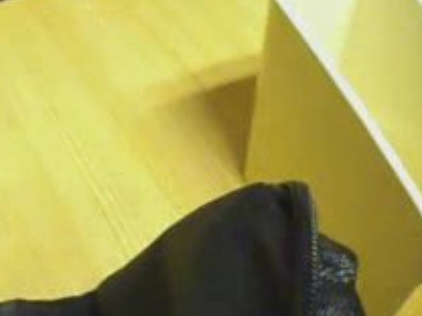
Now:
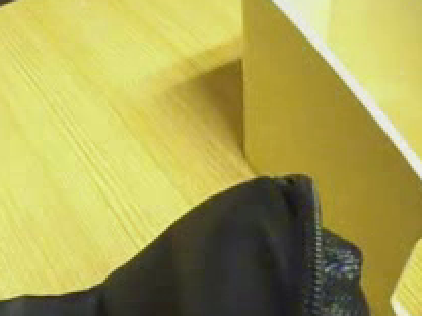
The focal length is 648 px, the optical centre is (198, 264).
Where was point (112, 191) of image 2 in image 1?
[107, 200]
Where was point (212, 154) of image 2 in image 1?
[210, 175]
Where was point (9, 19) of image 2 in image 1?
[16, 13]
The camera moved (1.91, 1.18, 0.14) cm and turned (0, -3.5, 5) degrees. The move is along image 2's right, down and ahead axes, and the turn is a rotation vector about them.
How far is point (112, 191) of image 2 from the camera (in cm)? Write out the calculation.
Match in image 1: (107, 200)
Lens distortion: too large to triangulate
Estimated depth ~ 42.2 cm
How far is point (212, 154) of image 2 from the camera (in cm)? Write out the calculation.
Match in image 1: (210, 175)
Lens distortion: too large to triangulate
Estimated depth ~ 43.7 cm
